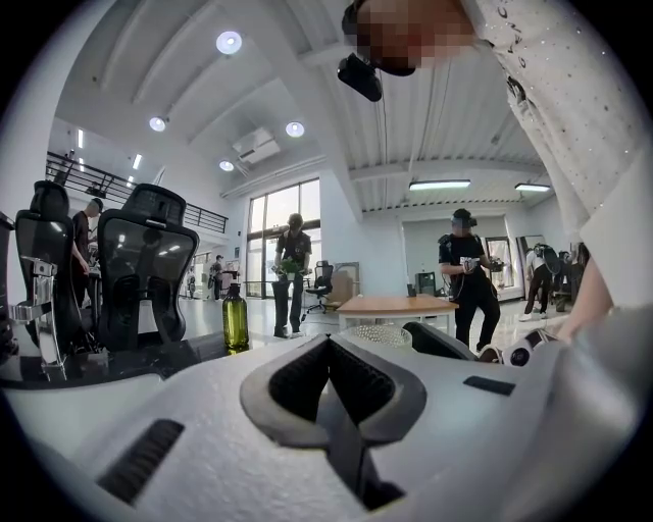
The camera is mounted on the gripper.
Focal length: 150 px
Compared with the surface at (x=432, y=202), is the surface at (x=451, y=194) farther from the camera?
no

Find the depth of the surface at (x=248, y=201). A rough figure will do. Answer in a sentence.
I'd estimate 5.3 meters.

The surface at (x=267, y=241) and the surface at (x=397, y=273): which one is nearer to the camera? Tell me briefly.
The surface at (x=397, y=273), by the look of it.

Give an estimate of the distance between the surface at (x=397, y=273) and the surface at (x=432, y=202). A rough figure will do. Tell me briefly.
Just about 2.2 meters.

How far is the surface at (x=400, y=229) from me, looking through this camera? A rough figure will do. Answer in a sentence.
I'd estimate 3.8 meters.

